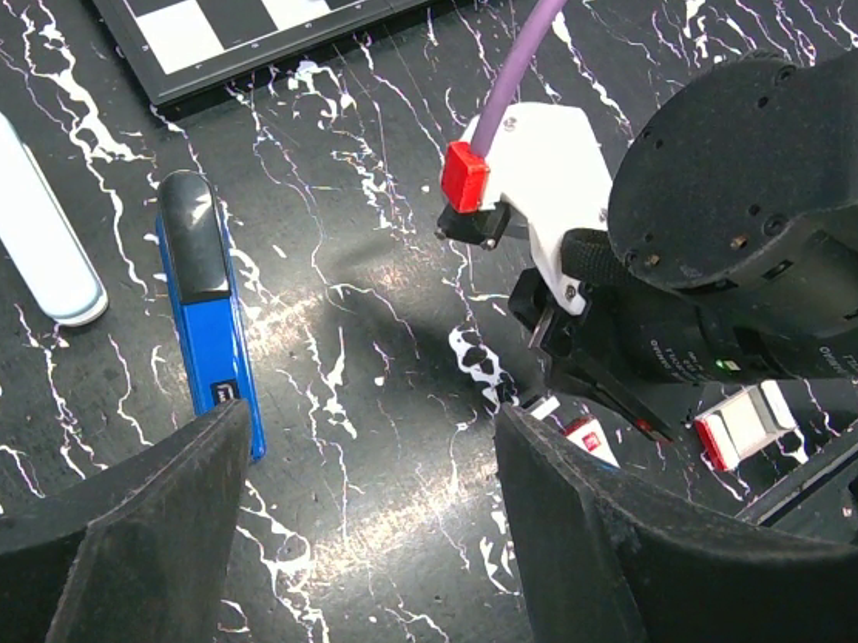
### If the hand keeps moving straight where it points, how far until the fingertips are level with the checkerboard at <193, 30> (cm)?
Moving straight along its axis, the tool tip reaches the level of the checkerboard at <193, 30> after 27.1 cm.

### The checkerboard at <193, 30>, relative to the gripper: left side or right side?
With the gripper as reference, the checkerboard at <193, 30> sits to the left.

